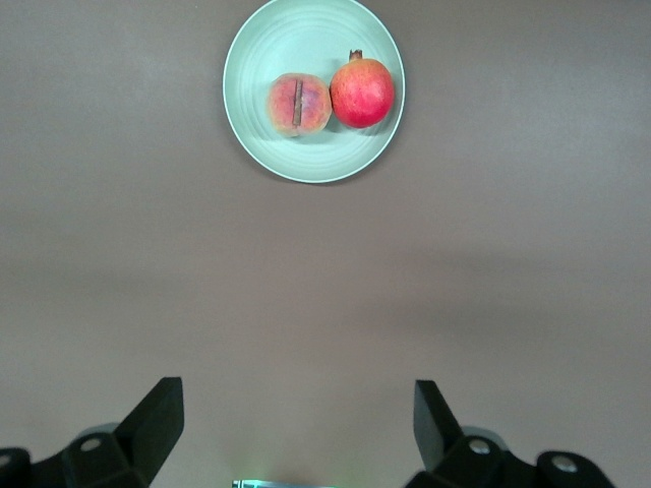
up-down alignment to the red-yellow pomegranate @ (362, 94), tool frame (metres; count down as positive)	-0.199
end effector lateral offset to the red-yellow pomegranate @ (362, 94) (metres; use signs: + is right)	0.053
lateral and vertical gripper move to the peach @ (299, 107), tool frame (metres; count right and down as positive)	-0.019, -0.184
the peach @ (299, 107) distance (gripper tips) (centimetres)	36.0
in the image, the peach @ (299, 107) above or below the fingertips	above
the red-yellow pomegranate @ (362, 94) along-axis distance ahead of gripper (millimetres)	310
